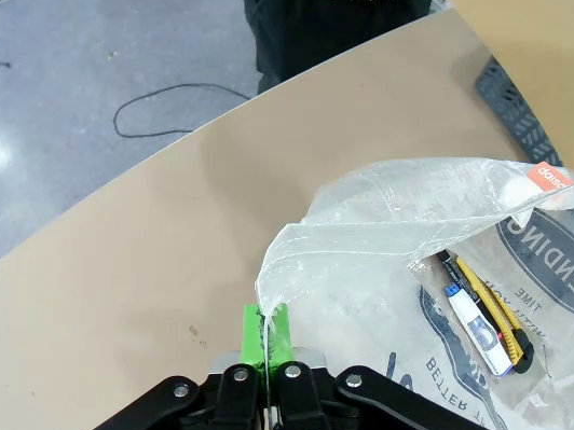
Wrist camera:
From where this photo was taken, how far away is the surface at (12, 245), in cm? 125.9 cm.
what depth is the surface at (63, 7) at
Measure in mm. 1547 mm.
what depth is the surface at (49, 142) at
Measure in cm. 135.7 cm.
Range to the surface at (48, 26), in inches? 59.5 in.
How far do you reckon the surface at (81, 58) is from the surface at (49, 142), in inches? 16.2 in.
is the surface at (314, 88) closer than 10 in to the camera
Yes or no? No.
